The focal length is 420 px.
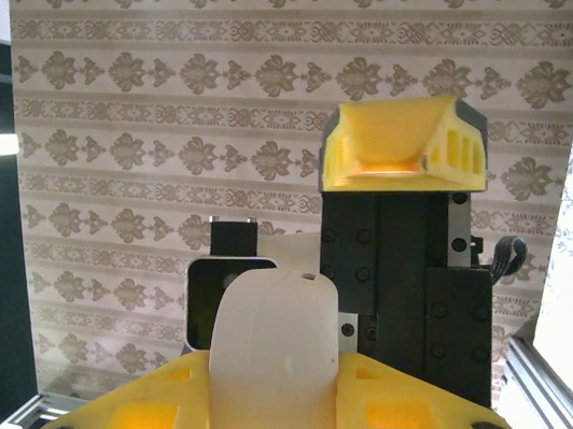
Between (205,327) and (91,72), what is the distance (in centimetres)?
72.6

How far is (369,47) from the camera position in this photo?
67.2cm

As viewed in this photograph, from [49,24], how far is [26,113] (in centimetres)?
17.3

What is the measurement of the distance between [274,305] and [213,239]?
4.39 inches

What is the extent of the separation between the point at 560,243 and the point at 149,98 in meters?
0.685

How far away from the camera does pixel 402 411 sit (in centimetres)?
7.2

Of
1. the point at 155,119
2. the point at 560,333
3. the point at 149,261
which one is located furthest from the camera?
the point at 149,261

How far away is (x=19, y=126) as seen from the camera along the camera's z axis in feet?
2.611

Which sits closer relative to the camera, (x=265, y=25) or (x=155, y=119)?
(x=265, y=25)

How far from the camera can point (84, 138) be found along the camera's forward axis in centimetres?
77.7

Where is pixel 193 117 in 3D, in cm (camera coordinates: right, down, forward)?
(-16.5, -17.1, 73.7)

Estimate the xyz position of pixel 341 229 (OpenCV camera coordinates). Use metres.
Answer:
(0.023, 0.006, 0.180)

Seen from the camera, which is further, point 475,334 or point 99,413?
point 475,334

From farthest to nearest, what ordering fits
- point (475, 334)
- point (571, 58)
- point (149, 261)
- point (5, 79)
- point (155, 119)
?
point (5, 79) → point (149, 261) → point (155, 119) → point (571, 58) → point (475, 334)

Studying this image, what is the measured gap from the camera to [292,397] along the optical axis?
0.265 ft

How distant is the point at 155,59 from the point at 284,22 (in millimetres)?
235

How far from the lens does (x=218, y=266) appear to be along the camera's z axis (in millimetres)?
182

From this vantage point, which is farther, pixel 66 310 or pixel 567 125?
pixel 66 310

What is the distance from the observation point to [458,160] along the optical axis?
11.7 cm

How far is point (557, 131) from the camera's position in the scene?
2.136 feet

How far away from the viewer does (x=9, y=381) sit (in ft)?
7.587

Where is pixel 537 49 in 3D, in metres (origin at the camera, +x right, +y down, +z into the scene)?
(0.372, -0.244, 0.635)

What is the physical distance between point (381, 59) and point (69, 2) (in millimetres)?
561
